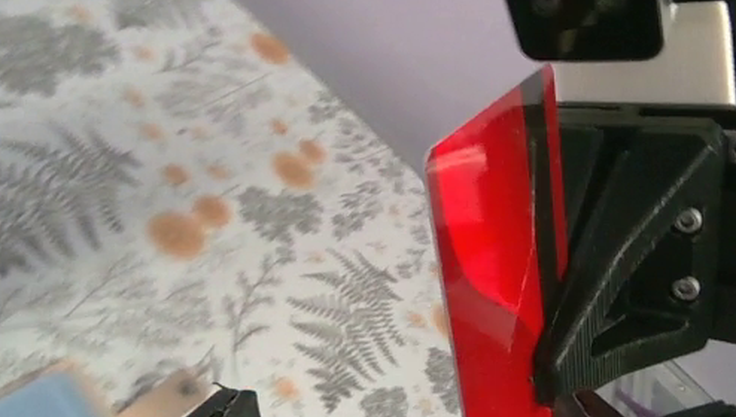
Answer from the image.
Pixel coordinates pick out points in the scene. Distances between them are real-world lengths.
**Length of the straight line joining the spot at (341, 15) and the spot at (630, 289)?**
61.4cm

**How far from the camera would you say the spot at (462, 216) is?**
10.9cm

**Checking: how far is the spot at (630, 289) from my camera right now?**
18.2cm

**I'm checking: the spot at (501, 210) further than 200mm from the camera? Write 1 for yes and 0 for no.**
0

